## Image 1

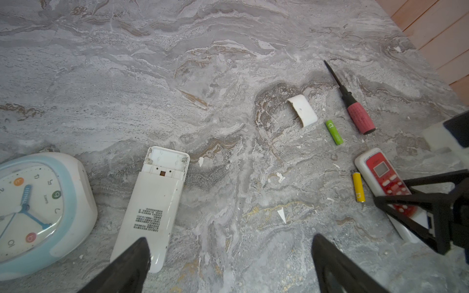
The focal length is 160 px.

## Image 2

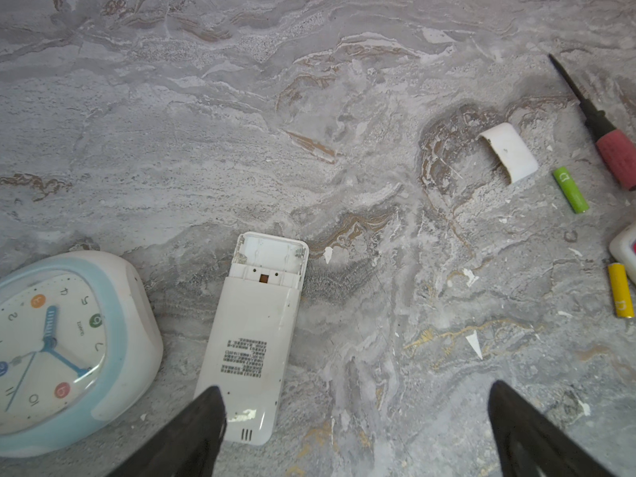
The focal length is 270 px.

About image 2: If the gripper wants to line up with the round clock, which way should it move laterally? Left
